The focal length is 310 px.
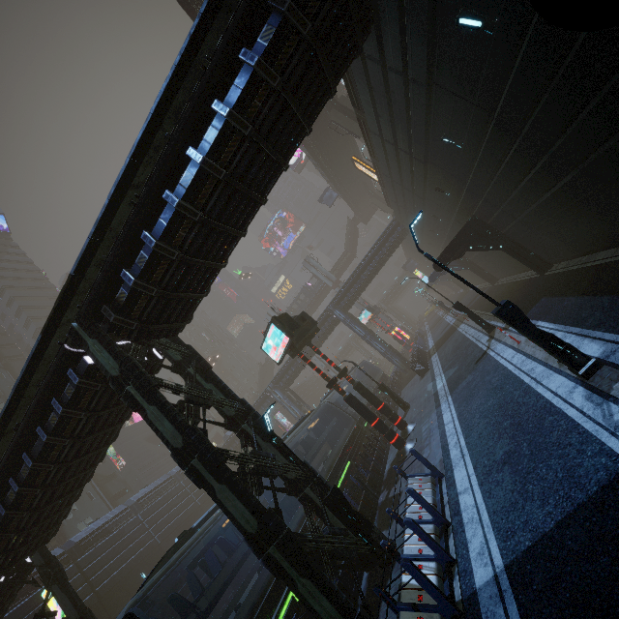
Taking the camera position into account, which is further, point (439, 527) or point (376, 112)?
point (376, 112)

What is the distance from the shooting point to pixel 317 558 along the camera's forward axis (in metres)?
8.70

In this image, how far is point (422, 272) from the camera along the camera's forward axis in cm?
7762

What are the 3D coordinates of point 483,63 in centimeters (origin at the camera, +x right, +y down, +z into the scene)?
(455, -646, 812)

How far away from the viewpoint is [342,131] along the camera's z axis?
119ft

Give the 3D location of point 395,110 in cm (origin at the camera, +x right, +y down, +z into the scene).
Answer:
(358, -832, 1295)

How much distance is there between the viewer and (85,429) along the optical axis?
1111 cm

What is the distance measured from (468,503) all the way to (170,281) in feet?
33.8

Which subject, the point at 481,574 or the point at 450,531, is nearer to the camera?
the point at 481,574

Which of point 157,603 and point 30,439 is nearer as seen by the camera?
point 30,439

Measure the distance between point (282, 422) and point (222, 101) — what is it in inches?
2293

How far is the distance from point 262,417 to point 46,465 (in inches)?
318

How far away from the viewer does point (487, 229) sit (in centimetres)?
1739

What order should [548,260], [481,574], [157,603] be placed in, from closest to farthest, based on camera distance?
[481,574] → [548,260] → [157,603]

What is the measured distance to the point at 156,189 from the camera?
8547 millimetres

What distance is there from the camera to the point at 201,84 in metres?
7.87

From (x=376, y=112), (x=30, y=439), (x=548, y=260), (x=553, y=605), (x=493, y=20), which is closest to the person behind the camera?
(x=553, y=605)

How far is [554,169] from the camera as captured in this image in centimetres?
964

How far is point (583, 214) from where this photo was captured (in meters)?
11.1

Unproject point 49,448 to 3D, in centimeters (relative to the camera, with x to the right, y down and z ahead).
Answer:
(-924, 494, 1101)

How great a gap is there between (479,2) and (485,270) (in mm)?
24900

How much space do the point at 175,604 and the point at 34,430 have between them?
7525mm

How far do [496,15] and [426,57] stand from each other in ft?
8.19
